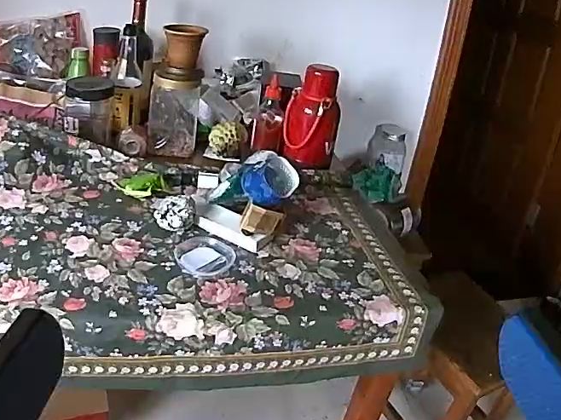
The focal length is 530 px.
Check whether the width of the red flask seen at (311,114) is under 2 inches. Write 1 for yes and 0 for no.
0
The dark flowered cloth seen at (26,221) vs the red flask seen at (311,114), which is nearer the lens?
The dark flowered cloth
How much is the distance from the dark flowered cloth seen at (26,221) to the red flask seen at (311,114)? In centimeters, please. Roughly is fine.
Approx. 54 centimeters
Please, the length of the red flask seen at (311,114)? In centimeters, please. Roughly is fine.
Approx. 20 centimeters
